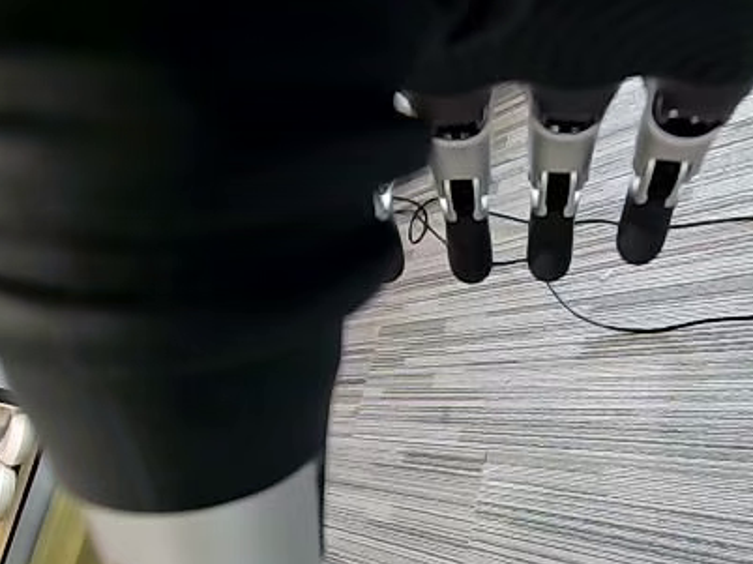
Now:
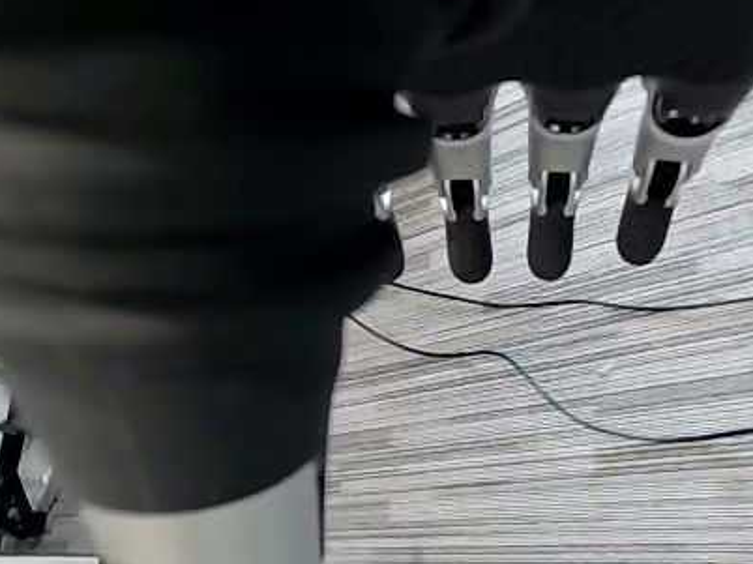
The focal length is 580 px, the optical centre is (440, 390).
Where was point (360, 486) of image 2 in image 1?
[417, 361]
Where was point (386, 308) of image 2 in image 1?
hidden
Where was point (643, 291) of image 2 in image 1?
hidden
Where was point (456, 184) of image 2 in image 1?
on the gripper
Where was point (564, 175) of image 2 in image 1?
on the gripper
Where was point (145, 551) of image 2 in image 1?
on the gripper
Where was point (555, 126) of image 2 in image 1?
on the gripper
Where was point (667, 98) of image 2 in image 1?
on the gripper
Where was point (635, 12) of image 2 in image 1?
on the gripper
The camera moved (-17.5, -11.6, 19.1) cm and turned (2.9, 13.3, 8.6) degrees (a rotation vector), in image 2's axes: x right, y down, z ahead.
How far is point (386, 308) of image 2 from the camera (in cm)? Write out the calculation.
Same point in image 1: hidden, so can't triangulate
Depth ≈ 87.8 cm
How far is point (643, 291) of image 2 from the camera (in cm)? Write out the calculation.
Same point in image 1: hidden, so can't triangulate
Depth ≈ 67.6 cm
